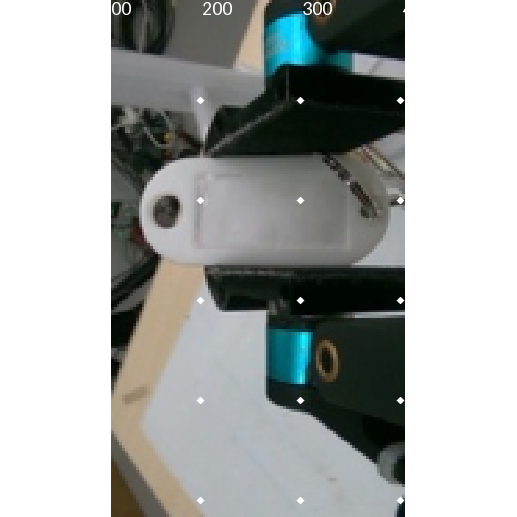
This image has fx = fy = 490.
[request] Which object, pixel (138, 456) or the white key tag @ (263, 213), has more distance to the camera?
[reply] Pixel (138, 456), I'd say.
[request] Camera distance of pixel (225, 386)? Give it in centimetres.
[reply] 49.3 centimetres.
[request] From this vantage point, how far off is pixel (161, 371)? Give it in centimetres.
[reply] Around 59.0 centimetres.
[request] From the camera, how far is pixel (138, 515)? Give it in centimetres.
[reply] It's 187.0 centimetres away.
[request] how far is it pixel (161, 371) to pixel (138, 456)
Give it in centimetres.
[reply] It's about 15.4 centimetres.
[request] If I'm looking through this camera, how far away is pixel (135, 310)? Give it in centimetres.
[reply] It's roughly 159.8 centimetres from the lens.
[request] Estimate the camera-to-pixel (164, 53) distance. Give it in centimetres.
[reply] Around 141.9 centimetres.
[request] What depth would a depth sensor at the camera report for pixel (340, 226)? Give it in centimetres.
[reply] 9.8 centimetres, roughly.
